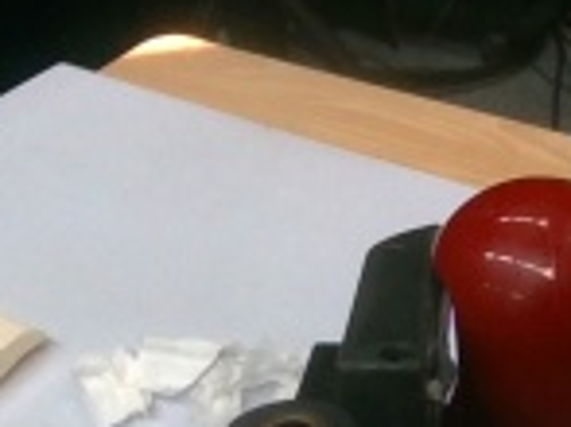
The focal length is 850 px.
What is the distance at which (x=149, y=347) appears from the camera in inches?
15.45

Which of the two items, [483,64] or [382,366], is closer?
[382,366]

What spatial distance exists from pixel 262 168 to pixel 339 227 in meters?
0.078

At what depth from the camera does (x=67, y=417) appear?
38.7 cm

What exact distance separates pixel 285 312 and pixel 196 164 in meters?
0.147

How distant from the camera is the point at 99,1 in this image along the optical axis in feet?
4.713

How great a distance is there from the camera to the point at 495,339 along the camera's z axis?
8.4 centimetres

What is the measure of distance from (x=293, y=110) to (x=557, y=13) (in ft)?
4.450

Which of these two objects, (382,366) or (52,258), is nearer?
(382,366)

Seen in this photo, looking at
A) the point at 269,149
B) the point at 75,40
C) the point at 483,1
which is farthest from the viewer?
the point at 483,1

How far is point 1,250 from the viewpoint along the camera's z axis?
1.616 feet

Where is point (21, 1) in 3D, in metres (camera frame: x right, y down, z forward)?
(-0.362, -0.297, 1.301)

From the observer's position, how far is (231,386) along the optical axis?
0.377m

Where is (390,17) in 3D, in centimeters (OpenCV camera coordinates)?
(20.8, -38.1, 165.4)

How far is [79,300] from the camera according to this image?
0.447m

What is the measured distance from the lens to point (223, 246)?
0.460 metres

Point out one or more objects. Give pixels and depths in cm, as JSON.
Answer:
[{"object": "red knob", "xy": [545, 316], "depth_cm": 8.2}]

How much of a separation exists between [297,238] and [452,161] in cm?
12.3
